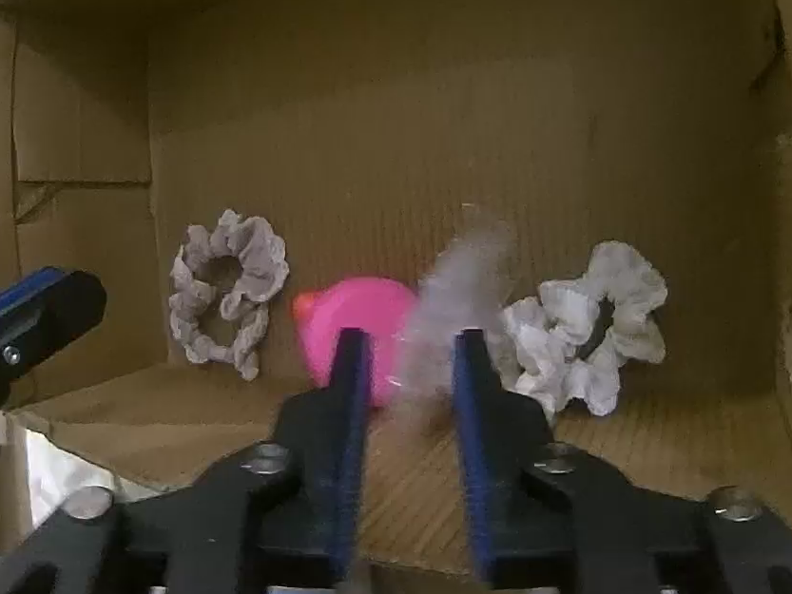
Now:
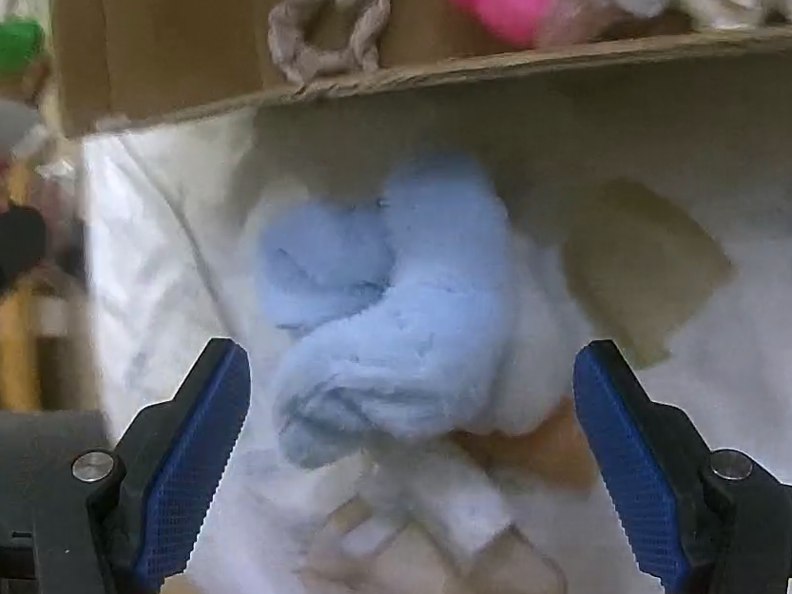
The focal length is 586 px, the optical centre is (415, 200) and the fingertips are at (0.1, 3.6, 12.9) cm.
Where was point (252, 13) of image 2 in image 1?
[159, 286]
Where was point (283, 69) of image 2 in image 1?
[183, 346]
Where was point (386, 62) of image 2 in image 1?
[265, 366]
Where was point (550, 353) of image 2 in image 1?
out of view
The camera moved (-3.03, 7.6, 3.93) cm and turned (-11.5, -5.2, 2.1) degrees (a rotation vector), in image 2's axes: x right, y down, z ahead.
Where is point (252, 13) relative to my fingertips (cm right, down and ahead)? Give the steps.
Match in image 1: (159, 286)
Lens distortion: too large to triangulate
Depth by eye ≈ 25.1 cm
Right of the camera ≈ -7.5 cm
Down from the camera ≈ -8.6 cm
Offset = (right, down, depth) - fingertips = (-7.5, -8.6, 25.1) - (0.1, 3.6, 12.9) = (-7.6, -12.2, 12.2) cm
Between the fingers? no
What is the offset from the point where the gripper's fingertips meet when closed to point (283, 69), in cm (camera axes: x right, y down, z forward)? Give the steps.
Match in image 1: (183, 346)
Lens distortion: too large to triangulate
Depth by eye ≈ 24.2 cm
Right of the camera ≈ -5.7 cm
Down from the camera ≈ -5.6 cm
Offset = (right, down, depth) - fingertips = (-5.7, -5.6, 24.2) - (0.1, 3.6, 12.9) = (-5.8, -9.2, 11.3) cm
Between the fingers? no
